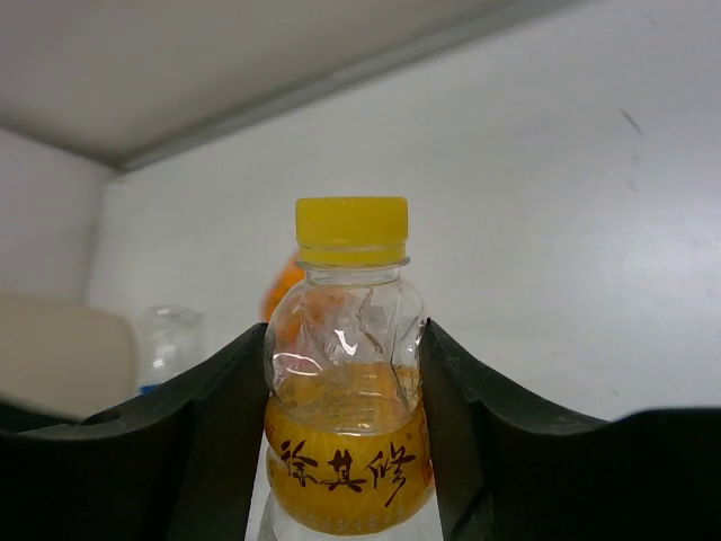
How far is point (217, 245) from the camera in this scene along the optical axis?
0.59 metres

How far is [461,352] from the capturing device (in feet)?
0.37

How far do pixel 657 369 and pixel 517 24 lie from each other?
319 millimetres

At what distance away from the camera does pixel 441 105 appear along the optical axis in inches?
17.12

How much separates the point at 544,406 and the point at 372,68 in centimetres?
49.3

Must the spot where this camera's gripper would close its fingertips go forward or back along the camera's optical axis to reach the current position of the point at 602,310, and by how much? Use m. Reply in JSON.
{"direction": "forward", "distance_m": 0.171}

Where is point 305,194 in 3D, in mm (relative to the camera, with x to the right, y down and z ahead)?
(-66, -92, 517)

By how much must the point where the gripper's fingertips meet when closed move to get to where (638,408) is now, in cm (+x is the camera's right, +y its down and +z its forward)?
(19.1, 7.2, 14.7)

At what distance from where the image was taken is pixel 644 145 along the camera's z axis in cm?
32.5

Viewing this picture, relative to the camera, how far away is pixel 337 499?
109 mm

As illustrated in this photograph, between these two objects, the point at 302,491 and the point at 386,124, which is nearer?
the point at 302,491

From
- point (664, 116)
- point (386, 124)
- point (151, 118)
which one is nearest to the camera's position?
point (664, 116)

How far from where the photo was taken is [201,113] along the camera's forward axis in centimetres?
66.4

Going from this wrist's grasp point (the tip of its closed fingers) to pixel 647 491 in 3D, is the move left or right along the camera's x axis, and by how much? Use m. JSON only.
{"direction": "right", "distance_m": 0.028}

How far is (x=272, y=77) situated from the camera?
57.1 centimetres

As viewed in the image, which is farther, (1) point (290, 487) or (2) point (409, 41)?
(2) point (409, 41)

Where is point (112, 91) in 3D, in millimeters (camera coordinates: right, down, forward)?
(-354, -257, 622)

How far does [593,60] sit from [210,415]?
1.324 ft

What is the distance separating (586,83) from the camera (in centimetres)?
35.9

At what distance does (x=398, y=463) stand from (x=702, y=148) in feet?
1.07

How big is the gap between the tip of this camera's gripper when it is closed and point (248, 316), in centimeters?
40.5

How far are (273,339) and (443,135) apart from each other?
1.148ft

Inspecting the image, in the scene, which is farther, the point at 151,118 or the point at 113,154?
the point at 113,154

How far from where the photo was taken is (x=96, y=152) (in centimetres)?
81.9

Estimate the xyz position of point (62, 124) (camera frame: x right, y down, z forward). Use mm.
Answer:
(-494, -246, 724)

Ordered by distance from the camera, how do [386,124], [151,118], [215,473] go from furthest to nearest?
[151,118] → [386,124] → [215,473]

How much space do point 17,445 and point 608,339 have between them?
0.34m
